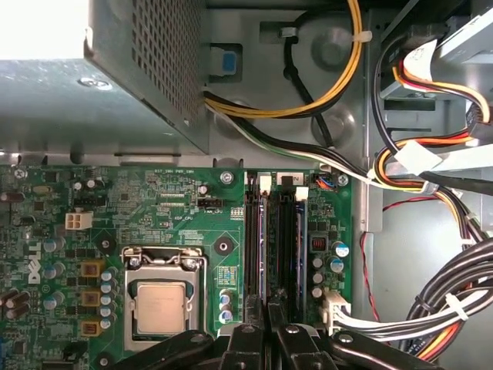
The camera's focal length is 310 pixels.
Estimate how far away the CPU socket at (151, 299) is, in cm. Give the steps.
True size ≈ 4.7 cm
Edge pixels: (125, 299), (200, 299)
Size in pixels = 200 - 125 = 75 px
Depth = focal length × true size / size in pixels = 310 × 4.7 / 75 = 19.4 cm
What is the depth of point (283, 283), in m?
0.18
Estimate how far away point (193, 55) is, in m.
0.14
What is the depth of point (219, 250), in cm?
19.1
